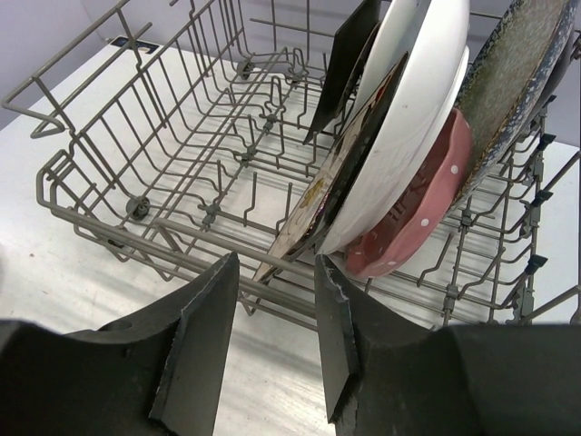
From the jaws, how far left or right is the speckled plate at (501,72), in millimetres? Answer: Just about 220 mm right.
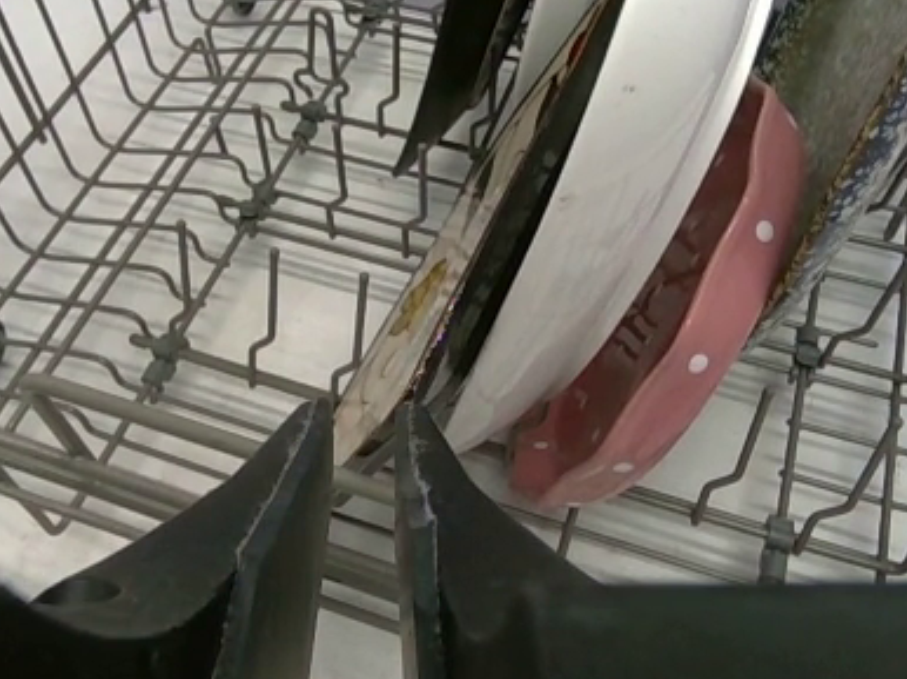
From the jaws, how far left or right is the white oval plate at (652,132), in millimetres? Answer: Just about 61 mm right.
